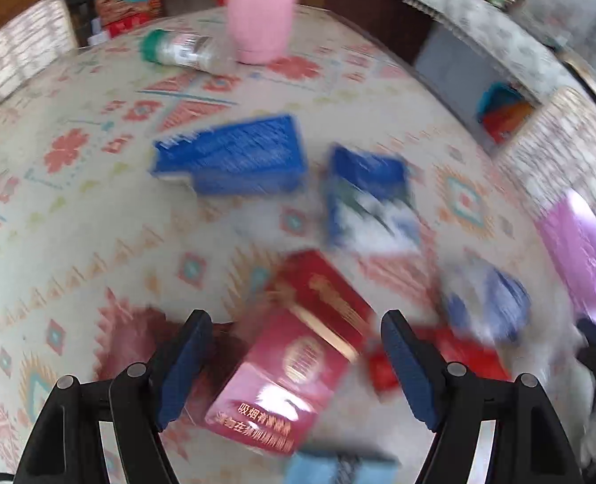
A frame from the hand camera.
Which is closer to the camera if you compare point [232, 411] and point [327, 172]? Answer: point [232, 411]
Tell which is farther away: point [365, 439] or point [233, 428]. Answer: point [365, 439]
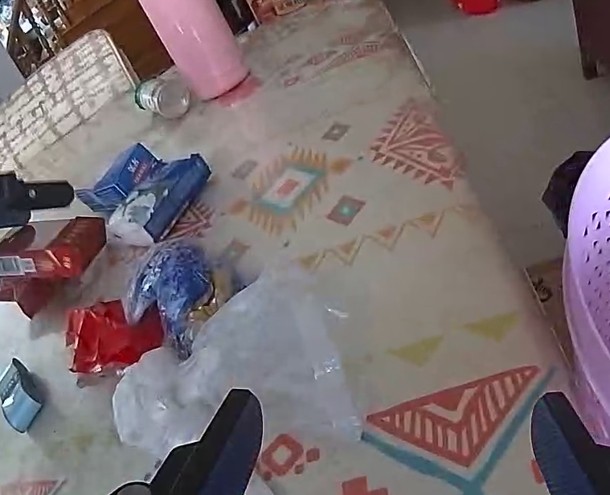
Which is closer to the camera if you compare point [434, 474] and point [451, 7]? Answer: point [434, 474]
Tell which is farther away: point [204, 166] or point [564, 325]. Answer: point [204, 166]
